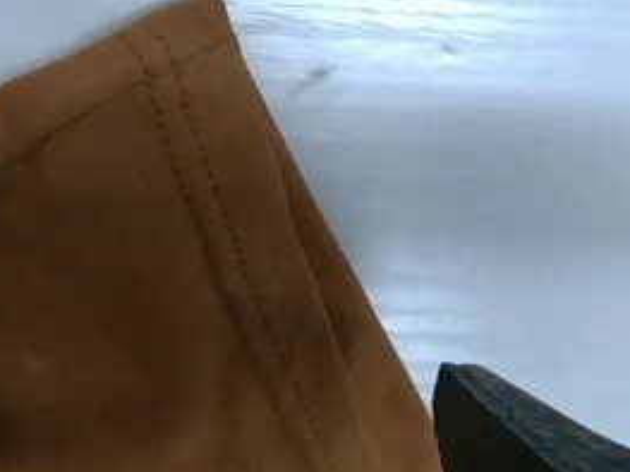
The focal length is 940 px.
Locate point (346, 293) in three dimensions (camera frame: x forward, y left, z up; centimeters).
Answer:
(16.1, -0.5, -1.0)

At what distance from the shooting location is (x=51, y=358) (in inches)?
5.75

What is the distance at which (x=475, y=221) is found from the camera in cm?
16.9

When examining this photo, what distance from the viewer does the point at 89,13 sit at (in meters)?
0.137

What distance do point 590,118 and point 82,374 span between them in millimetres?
98

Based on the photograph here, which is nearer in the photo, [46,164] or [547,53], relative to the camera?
[46,164]

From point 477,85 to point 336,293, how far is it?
42 millimetres

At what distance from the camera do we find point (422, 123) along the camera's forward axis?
16.0 centimetres

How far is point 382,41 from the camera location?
0.154 meters

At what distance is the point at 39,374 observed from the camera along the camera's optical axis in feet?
0.480

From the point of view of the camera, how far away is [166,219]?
146mm

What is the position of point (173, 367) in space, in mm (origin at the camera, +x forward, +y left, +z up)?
(153, 24, -22)

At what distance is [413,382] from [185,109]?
0.213ft

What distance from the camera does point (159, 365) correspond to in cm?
15.3

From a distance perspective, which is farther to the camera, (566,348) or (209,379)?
(566,348)

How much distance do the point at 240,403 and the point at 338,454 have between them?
0.068ft

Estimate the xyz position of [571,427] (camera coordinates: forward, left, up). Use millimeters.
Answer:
(113, -30, -23)

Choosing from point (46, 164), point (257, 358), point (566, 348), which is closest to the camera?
point (46, 164)

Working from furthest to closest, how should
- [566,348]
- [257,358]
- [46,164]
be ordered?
[566,348]
[257,358]
[46,164]

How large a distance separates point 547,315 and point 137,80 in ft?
0.294

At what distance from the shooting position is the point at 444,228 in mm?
167
